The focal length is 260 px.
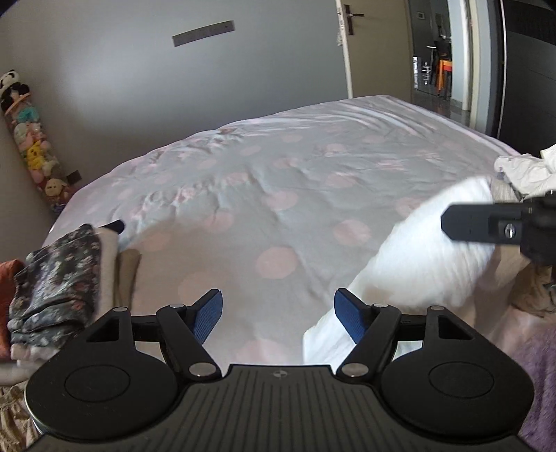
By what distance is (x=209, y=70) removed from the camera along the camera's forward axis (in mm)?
1563

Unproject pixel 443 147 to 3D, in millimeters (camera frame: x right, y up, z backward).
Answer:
(548, 277, -699)

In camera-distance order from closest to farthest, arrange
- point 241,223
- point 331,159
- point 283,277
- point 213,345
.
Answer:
point 213,345 < point 283,277 < point 241,223 < point 331,159

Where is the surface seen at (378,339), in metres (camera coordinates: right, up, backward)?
(0.032, -0.035, -0.073)

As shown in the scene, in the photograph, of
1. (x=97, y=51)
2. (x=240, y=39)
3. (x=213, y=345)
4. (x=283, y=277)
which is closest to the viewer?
(x=213, y=345)

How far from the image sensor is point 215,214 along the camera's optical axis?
1.950 ft

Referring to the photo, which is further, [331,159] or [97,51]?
[97,51]

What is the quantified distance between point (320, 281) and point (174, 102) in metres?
1.75

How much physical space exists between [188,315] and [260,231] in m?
0.43

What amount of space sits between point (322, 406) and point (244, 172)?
71.6cm

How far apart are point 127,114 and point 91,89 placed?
14.30 inches

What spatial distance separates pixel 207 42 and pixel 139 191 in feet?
4.57

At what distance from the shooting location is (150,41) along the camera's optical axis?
49.88 inches

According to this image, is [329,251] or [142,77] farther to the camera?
[142,77]

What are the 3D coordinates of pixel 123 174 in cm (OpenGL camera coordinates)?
(-64.4, 23.7, -91.7)

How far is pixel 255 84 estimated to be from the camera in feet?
5.74

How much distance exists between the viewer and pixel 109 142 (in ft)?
4.94

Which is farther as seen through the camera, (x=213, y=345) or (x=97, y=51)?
(x=97, y=51)

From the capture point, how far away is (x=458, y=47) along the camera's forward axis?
2.47m

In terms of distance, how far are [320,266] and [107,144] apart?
182.6 cm

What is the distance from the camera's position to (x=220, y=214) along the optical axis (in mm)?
591

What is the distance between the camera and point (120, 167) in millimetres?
993

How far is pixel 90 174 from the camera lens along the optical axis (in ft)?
5.05
